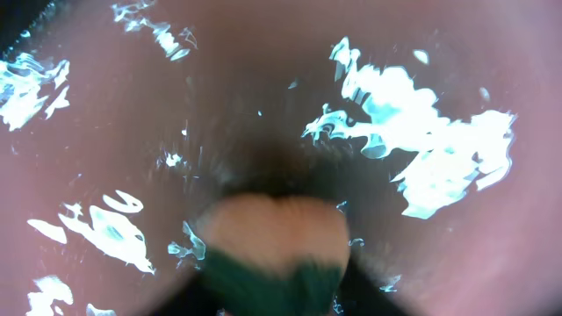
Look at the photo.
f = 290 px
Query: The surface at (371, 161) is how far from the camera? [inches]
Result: 3.1
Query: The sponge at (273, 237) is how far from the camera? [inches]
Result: 2.8
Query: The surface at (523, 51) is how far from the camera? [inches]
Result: 3.1
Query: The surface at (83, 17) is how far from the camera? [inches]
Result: 2.9
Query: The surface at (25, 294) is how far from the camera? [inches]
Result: 3.9
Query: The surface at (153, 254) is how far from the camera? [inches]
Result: 3.4
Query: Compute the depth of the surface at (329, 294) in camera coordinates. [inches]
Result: 2.7
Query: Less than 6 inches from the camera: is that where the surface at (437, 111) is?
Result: Yes
